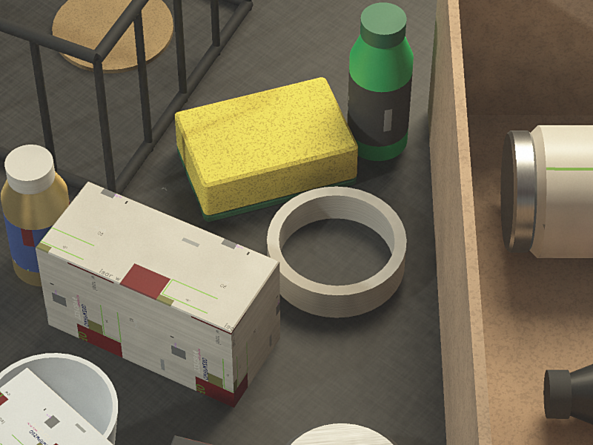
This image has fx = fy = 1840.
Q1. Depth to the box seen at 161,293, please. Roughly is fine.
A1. 1.1 m

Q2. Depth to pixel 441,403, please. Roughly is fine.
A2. 1.1 m

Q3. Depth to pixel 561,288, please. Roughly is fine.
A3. 1.2 m

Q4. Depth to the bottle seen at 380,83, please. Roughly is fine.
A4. 1.2 m

